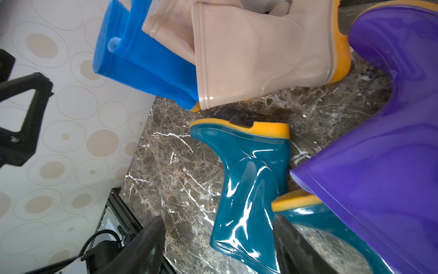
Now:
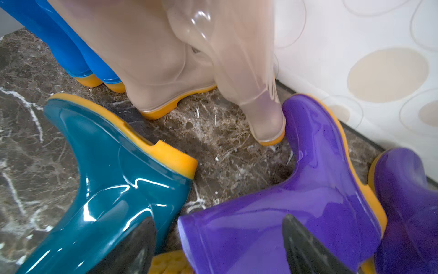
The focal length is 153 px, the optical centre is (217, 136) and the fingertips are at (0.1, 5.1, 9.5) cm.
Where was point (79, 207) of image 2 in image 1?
[228, 178]
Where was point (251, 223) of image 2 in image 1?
[357, 154]
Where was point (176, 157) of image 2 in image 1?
[270, 128]
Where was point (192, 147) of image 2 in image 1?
[279, 116]
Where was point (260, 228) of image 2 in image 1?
[369, 156]
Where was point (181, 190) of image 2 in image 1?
[284, 148]
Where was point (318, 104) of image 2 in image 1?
[396, 6]
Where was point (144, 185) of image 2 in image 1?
[259, 153]
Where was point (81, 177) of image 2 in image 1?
[222, 161]
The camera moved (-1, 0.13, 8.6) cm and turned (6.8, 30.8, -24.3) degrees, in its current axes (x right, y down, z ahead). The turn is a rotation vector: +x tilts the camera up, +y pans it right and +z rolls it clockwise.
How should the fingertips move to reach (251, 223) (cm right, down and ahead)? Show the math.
Match in image 1: (357, 154)
Lens distortion: small, but non-square pixels can throw off triangulation
Estimated depth: about 16.3 cm
Right of the camera: about 3.5 cm
Down from the camera: about 8.6 cm
From the fingertips = (right, down, depth) - fingertips = (3.5, 8.6, 16.3) - (0.1, 5.1, 9.5) = (3.4, 3.5, 6.8) cm
Would the fingertips close on that exact spot? no
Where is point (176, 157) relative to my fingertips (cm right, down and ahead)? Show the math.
Match in image 1: (270, 128)
Lens distortion: small
Without the rotation = (270, 128) rotated by (-6.8, -30.8, 24.3) degrees = (182, 151)
Shift in x = 182 - 176 = 6 px, too small to triangulate
Estimated depth: about 22.5 cm
Right of the camera = (x - centre x) * depth / focal length = (176 - 217) * 22.5 / 153 = -6.0 cm
Down from the camera = (y - centre y) * depth / focal length = (157 - 136) * 22.5 / 153 = 3.1 cm
From the fingertips = (right, down, depth) - fingertips = (-6.0, 3.1, 22.5) - (0.1, 5.1, 9.5) = (-6.1, -2.0, 13.0) cm
Would the fingertips close on that exact spot? no
